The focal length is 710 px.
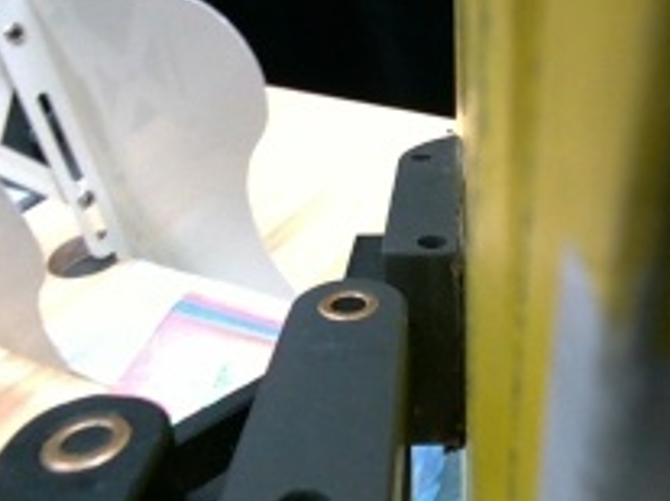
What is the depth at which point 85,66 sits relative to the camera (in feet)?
1.250

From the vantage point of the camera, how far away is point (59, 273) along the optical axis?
18.25 inches

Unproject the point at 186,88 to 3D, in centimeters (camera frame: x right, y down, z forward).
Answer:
(-6.9, -7.8, 35.1)

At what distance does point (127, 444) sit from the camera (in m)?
0.068

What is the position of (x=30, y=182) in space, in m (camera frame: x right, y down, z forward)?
(-0.155, -0.036, 0.402)

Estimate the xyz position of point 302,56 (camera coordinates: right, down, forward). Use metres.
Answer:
(-0.064, -0.422, 1.547)

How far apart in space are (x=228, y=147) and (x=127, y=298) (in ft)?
0.404

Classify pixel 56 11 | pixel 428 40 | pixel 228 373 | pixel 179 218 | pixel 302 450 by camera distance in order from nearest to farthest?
pixel 302 450 → pixel 228 373 → pixel 56 11 → pixel 179 218 → pixel 428 40

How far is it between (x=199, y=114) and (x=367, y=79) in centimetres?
120.1

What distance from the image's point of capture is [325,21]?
4.840ft

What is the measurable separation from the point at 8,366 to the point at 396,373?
0.375m

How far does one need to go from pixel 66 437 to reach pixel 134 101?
32.9 centimetres

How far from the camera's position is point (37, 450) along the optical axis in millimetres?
68

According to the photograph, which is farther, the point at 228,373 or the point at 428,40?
the point at 428,40

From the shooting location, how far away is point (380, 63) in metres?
1.473

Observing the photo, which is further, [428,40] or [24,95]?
[428,40]

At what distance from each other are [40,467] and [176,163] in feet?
1.091

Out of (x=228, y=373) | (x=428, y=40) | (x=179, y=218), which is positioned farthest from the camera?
(x=428, y=40)

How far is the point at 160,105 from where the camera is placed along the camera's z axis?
1.208 feet

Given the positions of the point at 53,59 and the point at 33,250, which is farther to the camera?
the point at 53,59

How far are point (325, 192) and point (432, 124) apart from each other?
11.8 cm

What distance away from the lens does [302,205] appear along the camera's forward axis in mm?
489

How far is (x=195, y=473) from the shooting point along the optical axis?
77mm
